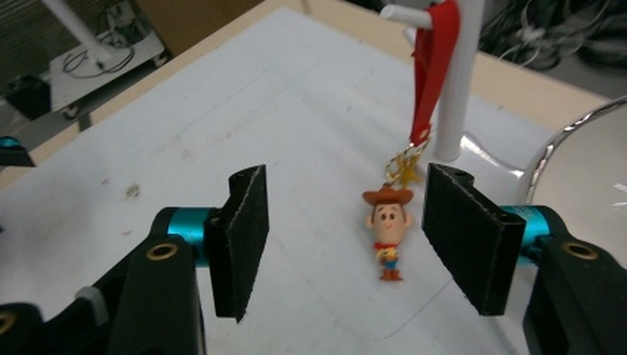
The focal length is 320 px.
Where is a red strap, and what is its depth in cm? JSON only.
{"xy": [436, 40], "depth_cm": 17.5}
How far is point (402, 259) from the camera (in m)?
0.25
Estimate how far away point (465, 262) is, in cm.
8.2
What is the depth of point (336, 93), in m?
0.37
